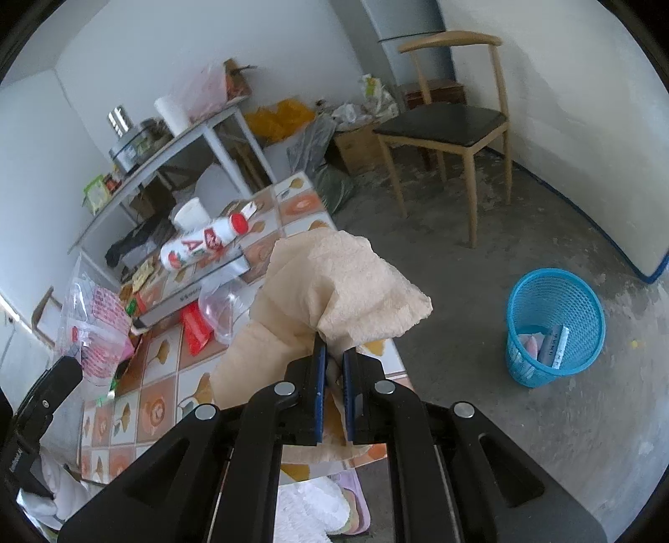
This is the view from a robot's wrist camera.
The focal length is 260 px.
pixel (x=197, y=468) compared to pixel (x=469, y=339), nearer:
pixel (x=197, y=468)
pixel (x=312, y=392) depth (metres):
0.076
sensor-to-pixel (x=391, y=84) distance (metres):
1.280
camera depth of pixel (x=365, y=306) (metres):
0.110
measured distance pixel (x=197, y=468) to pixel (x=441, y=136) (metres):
0.788
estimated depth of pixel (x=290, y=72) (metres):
1.534
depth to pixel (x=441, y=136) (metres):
0.599
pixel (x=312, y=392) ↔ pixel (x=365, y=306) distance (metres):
0.046
